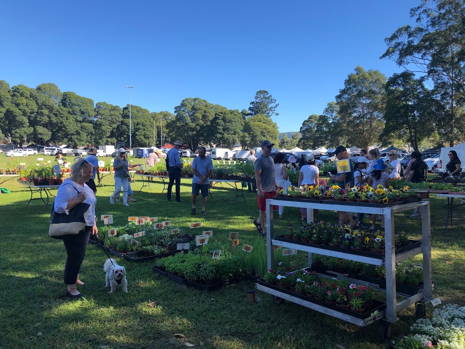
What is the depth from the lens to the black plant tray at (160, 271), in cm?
418.8
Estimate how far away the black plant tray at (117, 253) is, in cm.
492.6
